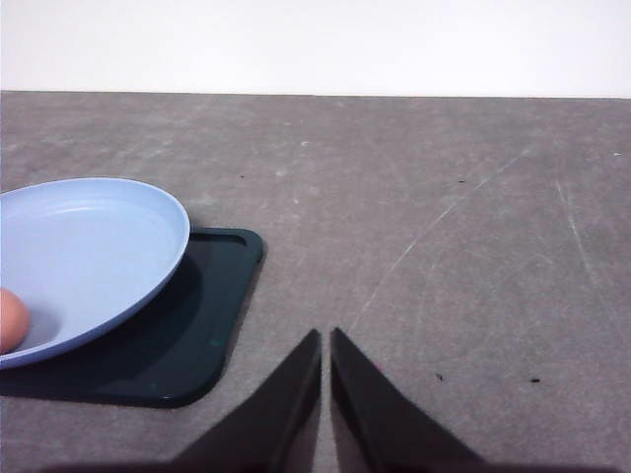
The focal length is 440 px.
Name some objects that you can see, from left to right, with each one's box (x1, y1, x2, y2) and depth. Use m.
- black plastic tray: [0, 229, 263, 408]; 0.264 m
- orange round object: [0, 289, 30, 354]; 0.252 m
- light blue plate: [0, 178, 189, 370]; 0.337 m

